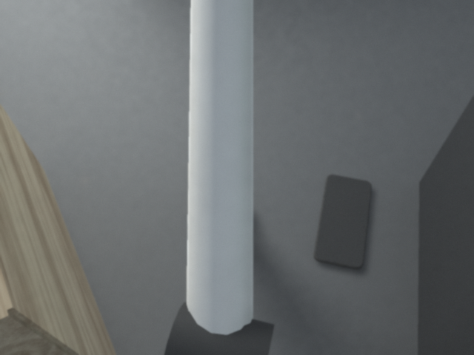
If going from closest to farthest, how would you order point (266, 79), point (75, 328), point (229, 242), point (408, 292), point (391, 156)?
point (229, 242)
point (75, 328)
point (408, 292)
point (391, 156)
point (266, 79)

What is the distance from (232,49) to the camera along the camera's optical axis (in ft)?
1.014

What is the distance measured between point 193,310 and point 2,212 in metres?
0.192

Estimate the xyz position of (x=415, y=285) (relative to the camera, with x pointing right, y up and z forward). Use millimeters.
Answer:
(248, -151, 702)

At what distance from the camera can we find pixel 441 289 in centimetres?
60.4

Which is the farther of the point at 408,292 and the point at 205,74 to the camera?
the point at 408,292

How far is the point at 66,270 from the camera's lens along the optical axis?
57.0 centimetres

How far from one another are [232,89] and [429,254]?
1.559ft

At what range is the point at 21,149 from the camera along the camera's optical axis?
660mm

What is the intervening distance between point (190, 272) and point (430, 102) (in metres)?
0.693

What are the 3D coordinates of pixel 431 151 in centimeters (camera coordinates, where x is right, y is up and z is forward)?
(31.4, 4.1, 81.3)

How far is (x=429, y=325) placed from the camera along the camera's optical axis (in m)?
0.629

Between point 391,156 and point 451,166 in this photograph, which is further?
point 391,156

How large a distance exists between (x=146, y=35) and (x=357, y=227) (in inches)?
20.84

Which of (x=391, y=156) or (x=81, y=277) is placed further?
(x=391, y=156)

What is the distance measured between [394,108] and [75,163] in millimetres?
537

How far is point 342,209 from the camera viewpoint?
2.472ft

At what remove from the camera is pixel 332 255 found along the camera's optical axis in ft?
2.352

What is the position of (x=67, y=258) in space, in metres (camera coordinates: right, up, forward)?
(-0.208, -0.099, 0.615)

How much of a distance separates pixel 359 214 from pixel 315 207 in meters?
0.065

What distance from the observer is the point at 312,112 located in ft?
2.805

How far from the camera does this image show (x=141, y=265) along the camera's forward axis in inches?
28.34

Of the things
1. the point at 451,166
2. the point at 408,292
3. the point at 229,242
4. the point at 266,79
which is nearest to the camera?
the point at 229,242
